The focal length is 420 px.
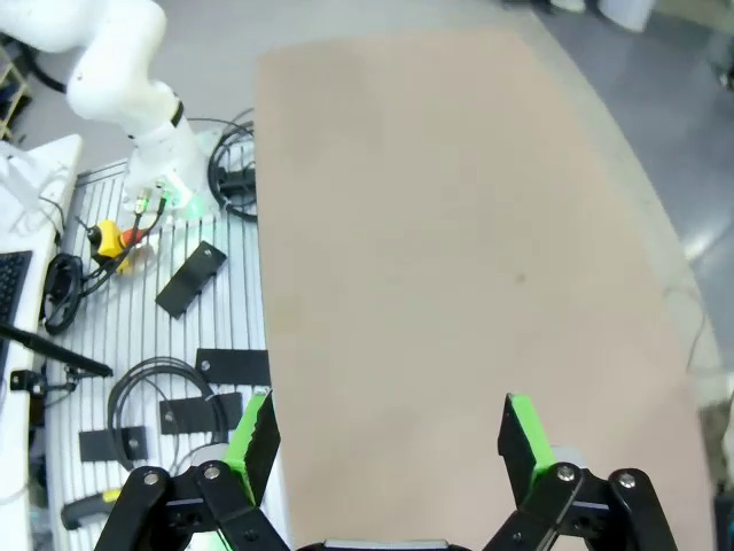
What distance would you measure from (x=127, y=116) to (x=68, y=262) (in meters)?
0.35

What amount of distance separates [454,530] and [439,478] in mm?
71

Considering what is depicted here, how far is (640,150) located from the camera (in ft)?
5.83

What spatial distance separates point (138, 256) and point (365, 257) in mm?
492

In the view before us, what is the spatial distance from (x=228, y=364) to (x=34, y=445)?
48.2cm

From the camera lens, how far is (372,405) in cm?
49.3

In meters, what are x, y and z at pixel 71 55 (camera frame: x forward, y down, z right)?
(2.325, -1.838, -2.375)

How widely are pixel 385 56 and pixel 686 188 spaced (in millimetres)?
1911

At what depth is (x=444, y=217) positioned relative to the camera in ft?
1.95

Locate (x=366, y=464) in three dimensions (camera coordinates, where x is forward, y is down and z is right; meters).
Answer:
(0.465, 0.214, -0.002)

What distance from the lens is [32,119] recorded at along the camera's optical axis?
2050 mm

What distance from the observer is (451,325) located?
0.53 metres

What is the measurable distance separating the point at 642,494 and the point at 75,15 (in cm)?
68.6

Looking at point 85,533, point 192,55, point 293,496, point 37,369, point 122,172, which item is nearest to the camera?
point 293,496

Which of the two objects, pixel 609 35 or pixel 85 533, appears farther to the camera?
pixel 609 35

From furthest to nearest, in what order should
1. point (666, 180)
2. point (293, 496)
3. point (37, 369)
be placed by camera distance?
point (666, 180) → point (37, 369) → point (293, 496)

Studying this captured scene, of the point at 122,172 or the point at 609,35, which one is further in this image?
the point at 609,35

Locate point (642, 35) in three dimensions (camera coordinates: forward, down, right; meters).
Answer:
(2.235, -1.909, 2.098)

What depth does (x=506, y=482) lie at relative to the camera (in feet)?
1.48

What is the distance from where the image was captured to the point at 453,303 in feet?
1.78

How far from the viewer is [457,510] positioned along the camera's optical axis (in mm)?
440

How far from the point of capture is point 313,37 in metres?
2.09
